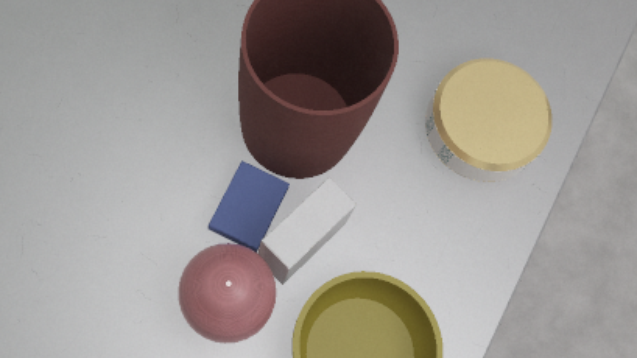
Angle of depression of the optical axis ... 73 degrees
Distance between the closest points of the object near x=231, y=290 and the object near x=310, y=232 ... 3 mm
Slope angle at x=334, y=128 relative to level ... 89 degrees
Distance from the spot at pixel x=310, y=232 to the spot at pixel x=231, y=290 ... 64 mm
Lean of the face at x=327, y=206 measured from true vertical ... 90 degrees
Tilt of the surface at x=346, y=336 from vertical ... 90 degrees
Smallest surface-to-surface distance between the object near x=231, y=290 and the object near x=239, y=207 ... 11 mm
